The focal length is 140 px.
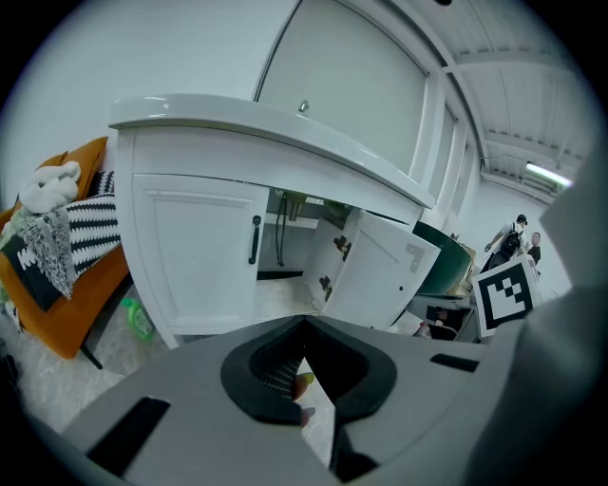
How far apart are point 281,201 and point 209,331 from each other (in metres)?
0.66

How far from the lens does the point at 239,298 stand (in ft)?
1.26

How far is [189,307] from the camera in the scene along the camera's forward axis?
0.33 meters

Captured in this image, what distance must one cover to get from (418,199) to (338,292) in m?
0.46

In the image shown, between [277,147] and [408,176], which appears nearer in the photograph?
[277,147]

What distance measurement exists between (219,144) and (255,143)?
0.218 ft

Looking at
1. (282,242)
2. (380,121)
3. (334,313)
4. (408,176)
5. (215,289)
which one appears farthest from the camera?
(408,176)

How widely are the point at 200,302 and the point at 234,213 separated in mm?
279

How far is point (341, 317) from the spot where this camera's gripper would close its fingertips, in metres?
0.41

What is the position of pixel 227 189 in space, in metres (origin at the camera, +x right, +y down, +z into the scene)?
(-0.152, -0.111, 0.257)

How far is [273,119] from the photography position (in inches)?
7.73

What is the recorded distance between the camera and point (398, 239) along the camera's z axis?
0.991 ft

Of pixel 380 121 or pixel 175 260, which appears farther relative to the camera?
pixel 380 121

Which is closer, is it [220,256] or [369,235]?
[220,256]

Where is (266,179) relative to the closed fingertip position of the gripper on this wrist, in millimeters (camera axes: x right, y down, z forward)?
(-85, -187, 166)

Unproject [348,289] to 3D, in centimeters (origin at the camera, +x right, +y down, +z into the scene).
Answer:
(14.4, 14.7, 44.0)

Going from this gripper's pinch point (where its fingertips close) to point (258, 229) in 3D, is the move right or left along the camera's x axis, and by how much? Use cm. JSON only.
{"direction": "left", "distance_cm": 10.6}

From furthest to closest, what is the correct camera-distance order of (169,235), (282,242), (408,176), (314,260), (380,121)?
1. (408,176)
2. (380,121)
3. (282,242)
4. (314,260)
5. (169,235)

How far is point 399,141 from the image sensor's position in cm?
105.8

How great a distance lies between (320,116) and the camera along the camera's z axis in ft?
2.54

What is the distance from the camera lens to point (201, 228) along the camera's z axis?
0.887ft

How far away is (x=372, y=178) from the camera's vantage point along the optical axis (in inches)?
14.61

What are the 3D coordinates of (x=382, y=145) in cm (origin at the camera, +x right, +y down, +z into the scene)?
(69.3, -87.3, 102.3)

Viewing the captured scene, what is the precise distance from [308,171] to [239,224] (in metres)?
0.19

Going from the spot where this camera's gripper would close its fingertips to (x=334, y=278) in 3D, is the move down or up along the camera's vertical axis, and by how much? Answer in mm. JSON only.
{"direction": "down", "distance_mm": 71}

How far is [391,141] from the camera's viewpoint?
3.390 ft

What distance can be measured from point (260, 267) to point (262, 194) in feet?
2.24
